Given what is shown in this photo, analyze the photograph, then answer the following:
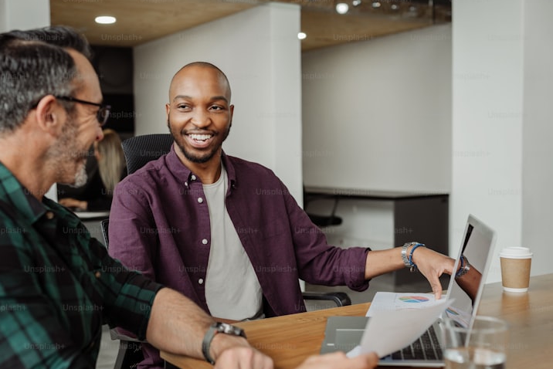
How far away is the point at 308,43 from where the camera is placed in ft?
23.7

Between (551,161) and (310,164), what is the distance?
365 centimetres

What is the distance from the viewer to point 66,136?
3.88ft

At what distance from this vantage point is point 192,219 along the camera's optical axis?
6.87ft

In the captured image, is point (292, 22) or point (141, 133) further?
point (141, 133)

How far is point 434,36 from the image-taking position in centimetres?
639

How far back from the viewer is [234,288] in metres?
2.11

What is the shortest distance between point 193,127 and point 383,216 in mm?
4698

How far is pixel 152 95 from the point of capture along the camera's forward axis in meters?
7.07

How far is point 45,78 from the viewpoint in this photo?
115 centimetres

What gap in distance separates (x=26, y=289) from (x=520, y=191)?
3844 millimetres

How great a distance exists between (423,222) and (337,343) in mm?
4784

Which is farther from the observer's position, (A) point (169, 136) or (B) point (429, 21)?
(B) point (429, 21)

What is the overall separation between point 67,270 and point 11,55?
380mm

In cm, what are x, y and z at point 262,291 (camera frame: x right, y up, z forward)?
(-4, -33, 212)

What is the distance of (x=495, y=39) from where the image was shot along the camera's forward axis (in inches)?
174

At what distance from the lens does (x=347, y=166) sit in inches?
290

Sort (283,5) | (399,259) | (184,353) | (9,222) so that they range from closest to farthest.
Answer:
(9,222) < (184,353) < (399,259) < (283,5)

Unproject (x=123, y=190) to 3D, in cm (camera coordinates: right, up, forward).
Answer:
(-46, -2, 201)

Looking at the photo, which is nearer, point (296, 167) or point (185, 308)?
point (185, 308)

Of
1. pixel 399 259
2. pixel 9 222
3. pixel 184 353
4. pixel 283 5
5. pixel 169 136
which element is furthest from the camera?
pixel 283 5

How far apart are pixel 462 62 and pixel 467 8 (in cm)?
35

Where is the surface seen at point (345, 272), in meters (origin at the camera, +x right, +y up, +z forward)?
(0.22, -0.28, 2.15)
